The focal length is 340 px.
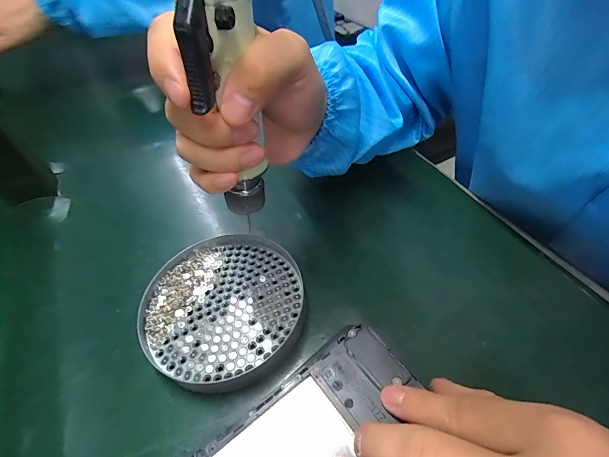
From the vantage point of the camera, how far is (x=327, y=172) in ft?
0.987

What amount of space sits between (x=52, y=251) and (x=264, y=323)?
21.8 cm

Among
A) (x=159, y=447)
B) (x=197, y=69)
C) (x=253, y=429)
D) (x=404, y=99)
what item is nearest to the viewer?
(x=197, y=69)

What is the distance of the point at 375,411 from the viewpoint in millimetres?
176

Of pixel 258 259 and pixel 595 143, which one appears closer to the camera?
pixel 595 143

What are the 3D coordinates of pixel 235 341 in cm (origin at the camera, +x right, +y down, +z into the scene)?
(-4.5, 7.4, 22.7)

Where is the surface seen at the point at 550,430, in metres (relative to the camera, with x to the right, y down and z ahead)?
(0.086, 0.070, 0.120)

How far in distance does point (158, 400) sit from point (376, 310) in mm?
155

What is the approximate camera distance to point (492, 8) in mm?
210

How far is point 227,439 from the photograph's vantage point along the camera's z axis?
0.177 meters

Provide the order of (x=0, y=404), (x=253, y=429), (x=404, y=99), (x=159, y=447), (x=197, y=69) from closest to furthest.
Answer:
(x=197, y=69) < (x=253, y=429) < (x=159, y=447) < (x=0, y=404) < (x=404, y=99)

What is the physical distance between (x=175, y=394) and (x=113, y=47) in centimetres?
69.4

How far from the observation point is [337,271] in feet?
0.886

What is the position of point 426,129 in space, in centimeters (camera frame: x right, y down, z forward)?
(12.5, -10.0, 35.1)

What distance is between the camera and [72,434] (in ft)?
0.681

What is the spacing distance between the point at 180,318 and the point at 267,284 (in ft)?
0.213

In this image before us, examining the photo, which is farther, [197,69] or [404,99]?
[404,99]

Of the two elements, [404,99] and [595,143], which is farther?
[404,99]

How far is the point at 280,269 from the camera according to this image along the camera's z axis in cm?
26.2

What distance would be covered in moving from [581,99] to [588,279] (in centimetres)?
12.9

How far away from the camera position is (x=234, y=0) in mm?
144

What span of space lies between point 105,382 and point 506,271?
0.291 meters

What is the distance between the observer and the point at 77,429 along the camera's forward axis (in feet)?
0.688
